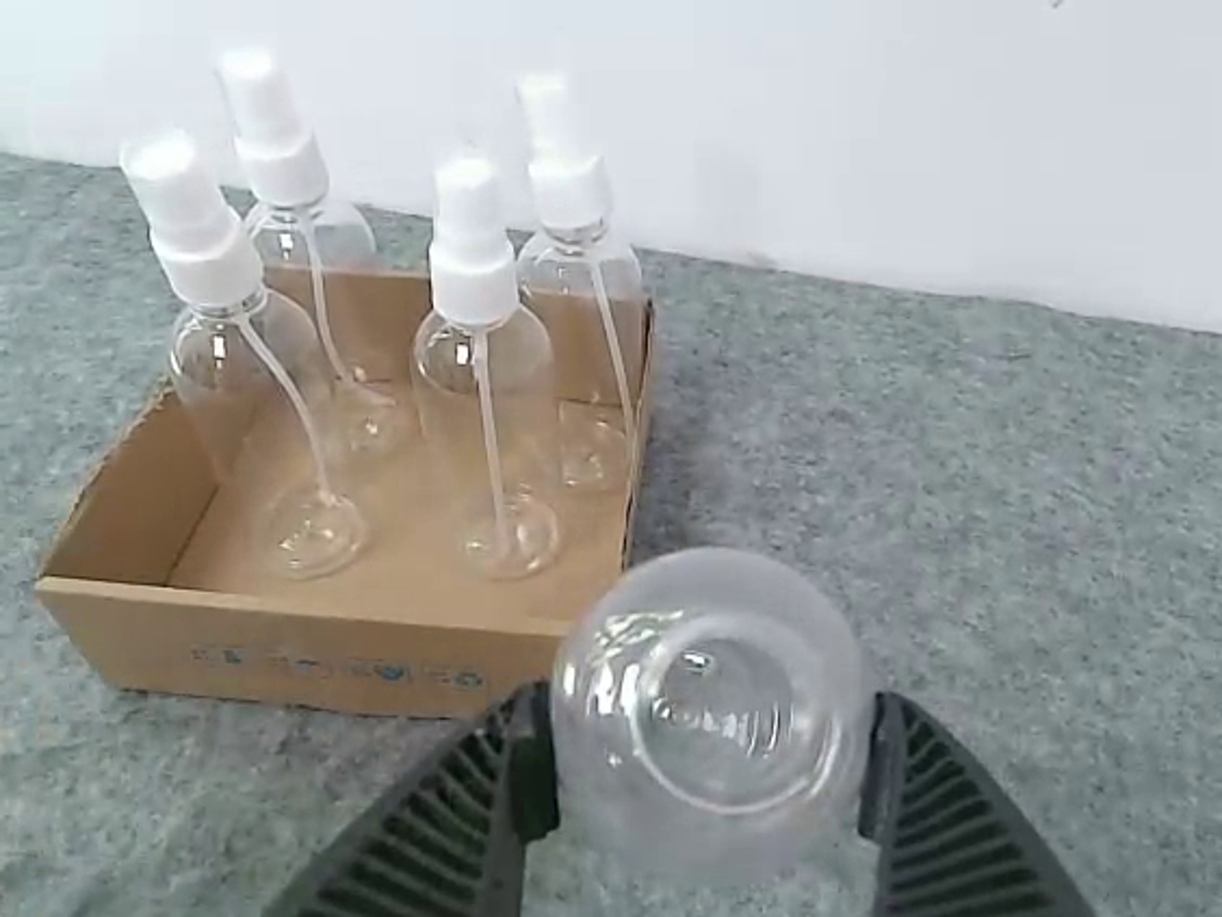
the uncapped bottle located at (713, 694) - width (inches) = 1.6
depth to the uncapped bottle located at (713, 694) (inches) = 5.0
